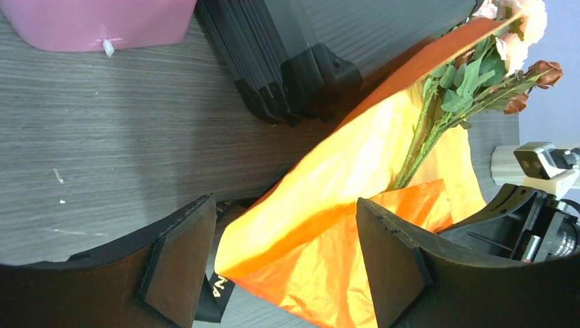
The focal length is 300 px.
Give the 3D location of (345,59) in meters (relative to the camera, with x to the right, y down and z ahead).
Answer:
(0.040, -0.077, 0.216)

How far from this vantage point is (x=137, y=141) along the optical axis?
0.226m

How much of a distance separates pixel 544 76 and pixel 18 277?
2.126 feet

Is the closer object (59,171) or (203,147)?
(59,171)

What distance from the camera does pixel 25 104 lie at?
18.9 cm

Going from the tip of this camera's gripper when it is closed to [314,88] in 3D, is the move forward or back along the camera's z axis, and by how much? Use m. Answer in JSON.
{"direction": "forward", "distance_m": 0.056}

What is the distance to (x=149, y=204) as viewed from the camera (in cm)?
23.1

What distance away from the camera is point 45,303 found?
50 millimetres

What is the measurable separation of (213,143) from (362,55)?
144 millimetres

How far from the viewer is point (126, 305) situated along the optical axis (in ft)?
0.224

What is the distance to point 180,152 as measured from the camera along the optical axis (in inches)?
9.63

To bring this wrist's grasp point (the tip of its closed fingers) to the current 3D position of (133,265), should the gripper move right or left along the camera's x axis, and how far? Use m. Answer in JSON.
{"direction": "left", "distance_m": 0.035}

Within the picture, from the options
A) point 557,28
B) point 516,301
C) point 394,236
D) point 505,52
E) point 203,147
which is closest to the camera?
point 516,301

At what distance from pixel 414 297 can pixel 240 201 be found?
0.209 metres

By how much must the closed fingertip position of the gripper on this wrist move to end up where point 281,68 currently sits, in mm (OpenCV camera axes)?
(-3, -87, 61)

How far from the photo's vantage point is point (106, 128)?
0.703 ft

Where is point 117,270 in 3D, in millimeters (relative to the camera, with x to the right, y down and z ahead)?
(-38, 24, 65)

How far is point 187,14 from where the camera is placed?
20.3cm

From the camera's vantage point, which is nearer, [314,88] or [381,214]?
[381,214]

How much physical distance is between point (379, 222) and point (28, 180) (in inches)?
8.58

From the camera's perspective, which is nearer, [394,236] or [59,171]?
[394,236]

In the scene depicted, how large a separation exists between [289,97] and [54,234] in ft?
0.615

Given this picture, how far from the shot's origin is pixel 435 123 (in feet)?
1.428

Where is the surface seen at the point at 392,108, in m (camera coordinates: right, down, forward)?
(0.138, -0.076, 0.399)

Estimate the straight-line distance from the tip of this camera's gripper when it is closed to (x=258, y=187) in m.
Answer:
0.141

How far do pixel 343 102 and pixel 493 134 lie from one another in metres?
0.541

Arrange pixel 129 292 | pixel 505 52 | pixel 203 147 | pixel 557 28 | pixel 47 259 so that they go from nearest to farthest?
pixel 129 292 < pixel 47 259 < pixel 203 147 < pixel 505 52 < pixel 557 28
